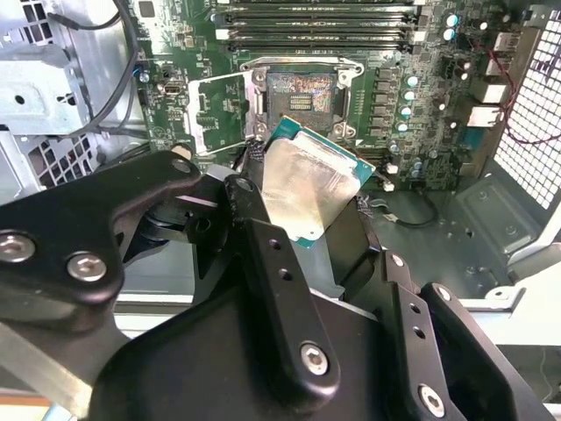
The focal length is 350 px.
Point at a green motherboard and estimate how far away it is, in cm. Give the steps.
Location: (377, 74)
Edges: (139, 94), (472, 94)
Apparent span = 472 - 139 = 333 px
Actual span: about 28.7 cm
Depth = focal length * actual span / apparent span = 350 * 28.7 / 333 = 30.2 cm
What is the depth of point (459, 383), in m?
0.091
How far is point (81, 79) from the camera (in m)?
0.310
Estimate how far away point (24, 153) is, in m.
0.254
